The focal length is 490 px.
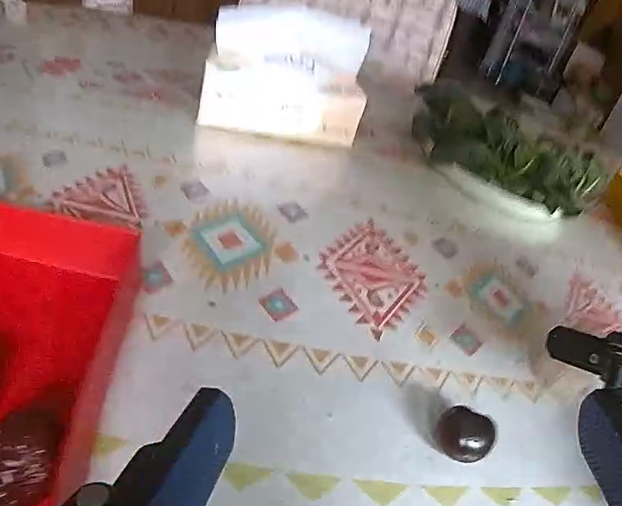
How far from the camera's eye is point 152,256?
0.889ft

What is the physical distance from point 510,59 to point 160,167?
12.750 ft

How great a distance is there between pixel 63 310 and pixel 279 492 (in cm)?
13.8

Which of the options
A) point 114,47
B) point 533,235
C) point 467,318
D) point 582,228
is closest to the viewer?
point 467,318

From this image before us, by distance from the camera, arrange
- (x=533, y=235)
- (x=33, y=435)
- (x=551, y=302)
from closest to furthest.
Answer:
(x=33, y=435)
(x=551, y=302)
(x=533, y=235)

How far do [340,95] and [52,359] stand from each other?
0.966 ft

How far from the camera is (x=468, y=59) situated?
3761 millimetres

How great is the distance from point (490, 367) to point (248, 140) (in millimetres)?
259

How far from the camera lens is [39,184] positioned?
292 millimetres

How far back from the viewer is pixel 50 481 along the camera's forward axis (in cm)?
14.4

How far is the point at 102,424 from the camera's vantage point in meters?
0.188

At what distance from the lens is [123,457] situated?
0.180 m

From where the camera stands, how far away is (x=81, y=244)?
0.231 meters

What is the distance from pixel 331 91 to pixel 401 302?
0.638 feet

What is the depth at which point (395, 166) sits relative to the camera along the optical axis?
42.6cm

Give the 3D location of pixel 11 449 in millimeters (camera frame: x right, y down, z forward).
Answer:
(-113, 68, 142)

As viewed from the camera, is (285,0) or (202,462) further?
(285,0)

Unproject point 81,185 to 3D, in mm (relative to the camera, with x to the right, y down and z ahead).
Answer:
(-157, -45, 302)

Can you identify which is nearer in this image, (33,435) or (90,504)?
(90,504)

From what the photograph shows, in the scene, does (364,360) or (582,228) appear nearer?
(364,360)

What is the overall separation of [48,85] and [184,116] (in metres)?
0.150

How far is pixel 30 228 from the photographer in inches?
8.83

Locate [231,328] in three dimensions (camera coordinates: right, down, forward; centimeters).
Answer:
(-4.2, 3.8, 24.7)
